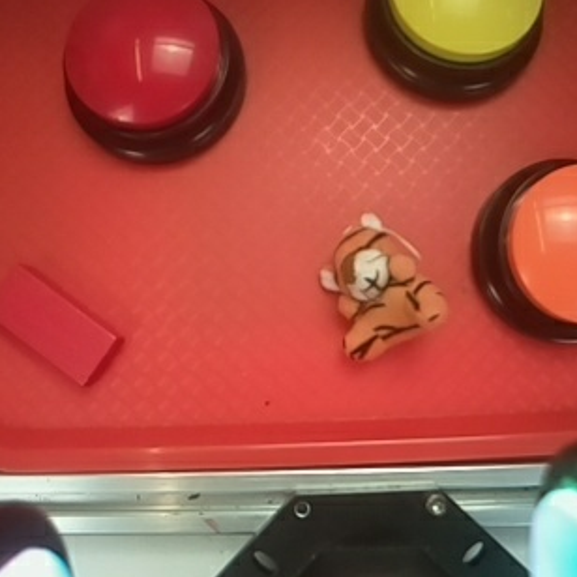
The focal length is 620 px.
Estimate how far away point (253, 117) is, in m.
0.299
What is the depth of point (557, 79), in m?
0.304
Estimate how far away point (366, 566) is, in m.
0.248
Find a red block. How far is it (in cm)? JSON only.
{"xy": [30, 310], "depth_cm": 27.7}
